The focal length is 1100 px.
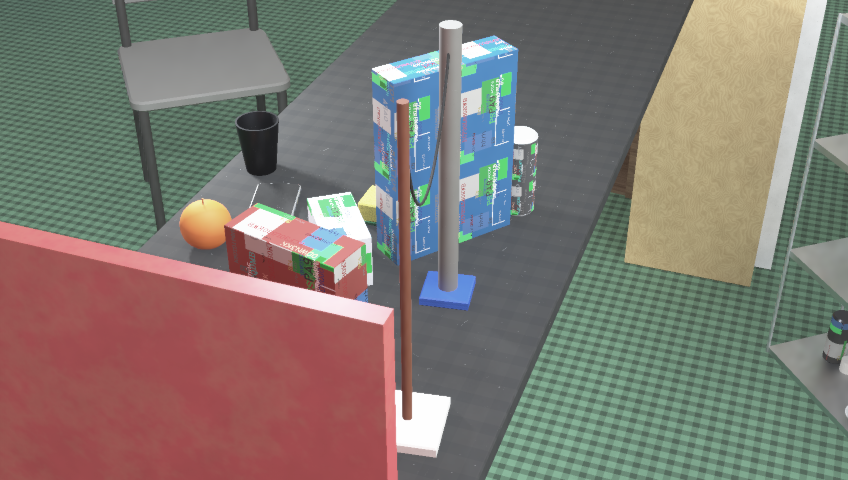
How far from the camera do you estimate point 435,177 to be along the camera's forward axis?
154.7 centimetres

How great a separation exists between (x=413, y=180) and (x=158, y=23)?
10.937 feet

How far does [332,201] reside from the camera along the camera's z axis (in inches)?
62.28

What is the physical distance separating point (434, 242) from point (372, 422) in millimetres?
790

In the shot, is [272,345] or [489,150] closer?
[272,345]

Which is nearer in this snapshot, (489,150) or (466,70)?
(466,70)

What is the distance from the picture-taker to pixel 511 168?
1.62m

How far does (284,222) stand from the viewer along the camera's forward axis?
1.30 metres

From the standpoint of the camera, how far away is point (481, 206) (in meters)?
1.62

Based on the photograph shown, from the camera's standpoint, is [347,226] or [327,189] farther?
[327,189]

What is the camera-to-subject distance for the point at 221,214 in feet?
5.24

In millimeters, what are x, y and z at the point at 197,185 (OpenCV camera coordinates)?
(-715, -172, 3472)

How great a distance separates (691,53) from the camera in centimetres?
271.5

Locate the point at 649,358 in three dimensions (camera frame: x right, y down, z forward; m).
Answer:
(0.566, 0.297, 2.759)

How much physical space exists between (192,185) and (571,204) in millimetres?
1996

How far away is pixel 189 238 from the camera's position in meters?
1.59

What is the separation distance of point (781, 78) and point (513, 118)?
133.8 centimetres
